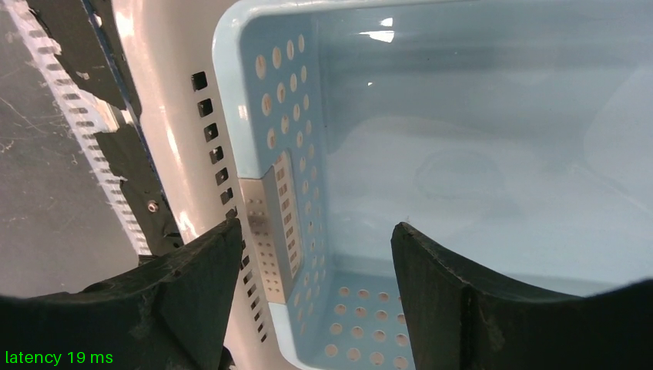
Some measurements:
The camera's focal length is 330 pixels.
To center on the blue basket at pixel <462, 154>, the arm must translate right.
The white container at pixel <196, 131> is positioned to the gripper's left.
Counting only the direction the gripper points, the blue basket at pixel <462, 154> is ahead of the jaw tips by 6.7 cm.
